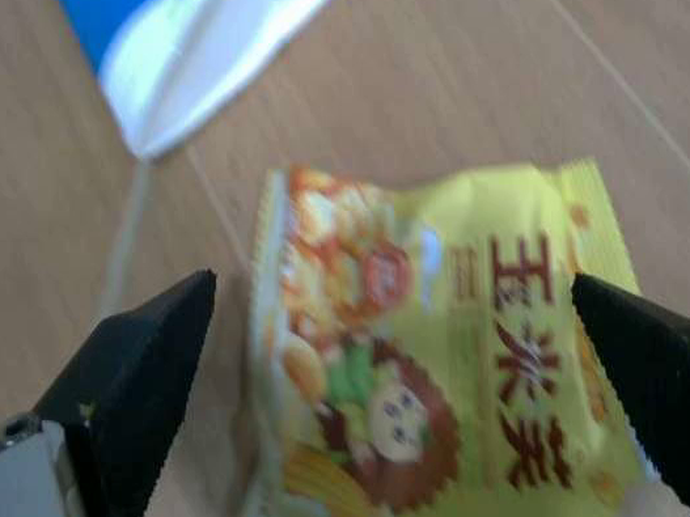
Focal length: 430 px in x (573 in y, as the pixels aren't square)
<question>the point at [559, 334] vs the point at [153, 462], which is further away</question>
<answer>The point at [559, 334]</answer>
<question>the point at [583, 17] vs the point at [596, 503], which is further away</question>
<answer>The point at [583, 17]</answer>
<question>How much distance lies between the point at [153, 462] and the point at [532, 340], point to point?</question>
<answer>10.8 cm</answer>
